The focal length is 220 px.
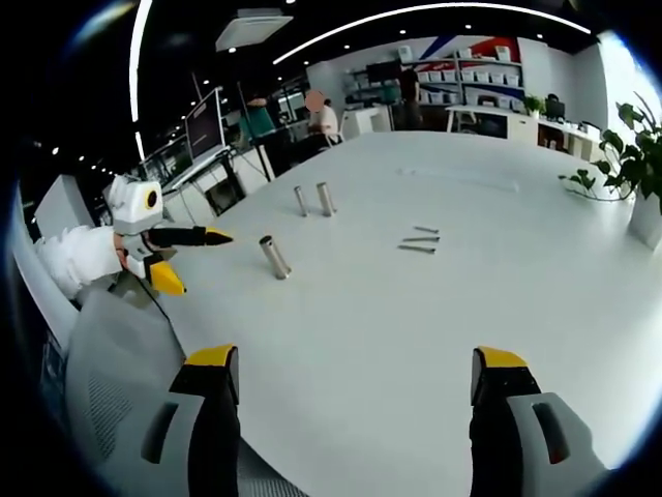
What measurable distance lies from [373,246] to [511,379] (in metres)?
0.268

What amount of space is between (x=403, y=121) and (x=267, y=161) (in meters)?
3.097

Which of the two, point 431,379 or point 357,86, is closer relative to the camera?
point 431,379

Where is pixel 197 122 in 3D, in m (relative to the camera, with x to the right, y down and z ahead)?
(-0.617, -0.548, 0.642)

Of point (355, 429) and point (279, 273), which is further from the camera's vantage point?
point (279, 273)

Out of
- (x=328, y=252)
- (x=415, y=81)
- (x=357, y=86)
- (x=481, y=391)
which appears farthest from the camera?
(x=357, y=86)

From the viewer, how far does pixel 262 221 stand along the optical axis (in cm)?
47.6

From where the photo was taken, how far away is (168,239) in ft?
0.786

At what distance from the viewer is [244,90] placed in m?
1.375

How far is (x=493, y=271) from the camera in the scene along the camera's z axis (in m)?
0.227

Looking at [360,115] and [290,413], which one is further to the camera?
[360,115]

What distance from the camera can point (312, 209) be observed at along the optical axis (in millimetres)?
455

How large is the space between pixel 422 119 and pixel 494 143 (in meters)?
4.497

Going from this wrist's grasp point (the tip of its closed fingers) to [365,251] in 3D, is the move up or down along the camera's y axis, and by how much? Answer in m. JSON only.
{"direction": "up", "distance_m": 0.065}

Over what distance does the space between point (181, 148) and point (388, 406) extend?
18.302ft

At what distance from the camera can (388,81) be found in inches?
124.43

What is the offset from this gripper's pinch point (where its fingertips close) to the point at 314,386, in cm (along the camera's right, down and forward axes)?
(-3.2, 6.3, 5.3)

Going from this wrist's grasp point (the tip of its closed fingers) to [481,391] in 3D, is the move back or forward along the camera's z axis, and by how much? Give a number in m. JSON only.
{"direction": "back", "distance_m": 0.062}

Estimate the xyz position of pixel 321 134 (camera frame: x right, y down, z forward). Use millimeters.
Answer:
(-304, -1560, 2566)

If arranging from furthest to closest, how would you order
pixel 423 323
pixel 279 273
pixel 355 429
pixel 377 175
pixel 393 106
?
pixel 393 106, pixel 377 175, pixel 279 273, pixel 423 323, pixel 355 429

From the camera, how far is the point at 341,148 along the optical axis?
2.833ft

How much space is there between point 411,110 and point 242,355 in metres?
4.559

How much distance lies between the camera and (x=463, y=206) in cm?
34.6

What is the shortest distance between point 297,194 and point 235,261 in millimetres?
175

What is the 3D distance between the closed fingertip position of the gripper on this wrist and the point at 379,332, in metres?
0.092

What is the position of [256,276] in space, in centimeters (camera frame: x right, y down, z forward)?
(-13.9, 3.7, 32.4)

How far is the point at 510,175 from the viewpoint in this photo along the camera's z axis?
0.412 m
